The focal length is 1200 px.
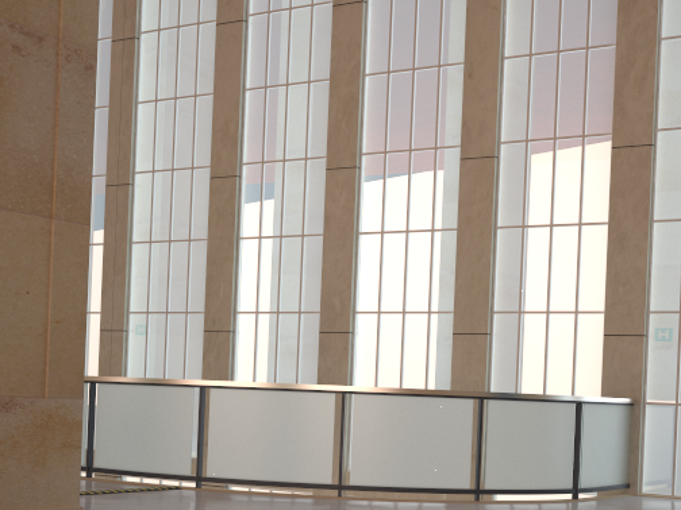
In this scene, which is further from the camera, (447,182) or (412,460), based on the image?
(447,182)

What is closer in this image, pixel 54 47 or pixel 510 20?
pixel 54 47

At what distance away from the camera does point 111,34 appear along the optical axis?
101 feet

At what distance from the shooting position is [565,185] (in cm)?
2297

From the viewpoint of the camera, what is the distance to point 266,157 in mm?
27353

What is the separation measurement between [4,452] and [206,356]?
553 inches

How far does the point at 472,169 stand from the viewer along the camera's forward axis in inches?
947

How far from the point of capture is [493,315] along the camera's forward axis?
23.5 metres

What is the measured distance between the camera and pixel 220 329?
27377 mm

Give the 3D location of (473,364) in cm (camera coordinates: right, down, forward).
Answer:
(263, 216, 2347)

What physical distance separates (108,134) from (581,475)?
1564cm

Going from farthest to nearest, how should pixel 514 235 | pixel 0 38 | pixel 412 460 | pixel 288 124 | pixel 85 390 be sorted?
pixel 288 124 → pixel 514 235 → pixel 85 390 → pixel 412 460 → pixel 0 38

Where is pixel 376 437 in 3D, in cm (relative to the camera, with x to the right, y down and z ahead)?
(55, 286, 1859)

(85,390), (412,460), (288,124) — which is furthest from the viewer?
(288,124)

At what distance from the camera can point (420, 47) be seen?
83.0ft

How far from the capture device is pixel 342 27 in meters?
26.3

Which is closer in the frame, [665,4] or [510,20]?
[665,4]

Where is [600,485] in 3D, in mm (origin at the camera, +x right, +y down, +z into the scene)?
(4508, 3974, 20203)

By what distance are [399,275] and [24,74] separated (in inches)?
474

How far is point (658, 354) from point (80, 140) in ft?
37.9

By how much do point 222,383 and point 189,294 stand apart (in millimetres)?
9196

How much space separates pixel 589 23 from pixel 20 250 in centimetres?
1312

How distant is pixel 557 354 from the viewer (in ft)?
74.2
